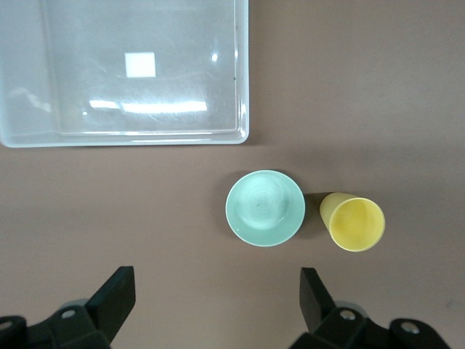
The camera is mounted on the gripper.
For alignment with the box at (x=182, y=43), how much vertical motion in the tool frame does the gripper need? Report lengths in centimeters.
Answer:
24.1 centimetres up
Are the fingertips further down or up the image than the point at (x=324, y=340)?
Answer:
up
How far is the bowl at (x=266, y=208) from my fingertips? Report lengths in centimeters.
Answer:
approximately 30.9 centimetres
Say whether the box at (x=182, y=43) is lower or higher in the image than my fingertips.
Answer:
higher
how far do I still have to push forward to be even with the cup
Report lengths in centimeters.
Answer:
approximately 28.1 centimetres
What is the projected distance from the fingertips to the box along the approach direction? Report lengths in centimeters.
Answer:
approximately 28.1 centimetres
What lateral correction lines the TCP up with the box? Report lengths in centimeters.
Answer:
7.0 centimetres to the left
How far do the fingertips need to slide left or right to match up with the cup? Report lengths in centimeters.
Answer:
19.7 centimetres to the right
